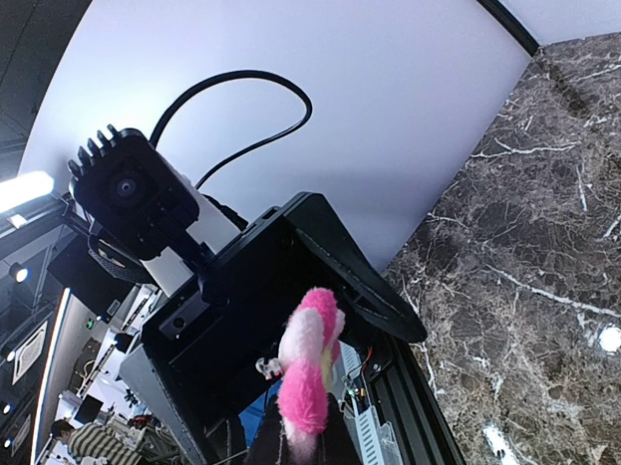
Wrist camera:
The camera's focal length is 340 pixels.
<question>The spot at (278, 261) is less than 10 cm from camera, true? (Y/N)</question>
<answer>N</answer>
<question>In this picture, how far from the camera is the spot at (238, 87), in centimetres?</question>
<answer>Roughly 65.5 cm from the viewpoint.</answer>
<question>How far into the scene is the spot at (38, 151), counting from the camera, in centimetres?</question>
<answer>About 65.6 cm from the camera.</answer>
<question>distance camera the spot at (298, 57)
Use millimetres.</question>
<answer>The spot at (298, 57) sits about 643 mm away.</answer>
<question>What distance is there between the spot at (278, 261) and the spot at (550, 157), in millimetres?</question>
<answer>506 mm</answer>
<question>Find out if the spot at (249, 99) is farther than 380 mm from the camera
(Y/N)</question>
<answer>Y</answer>
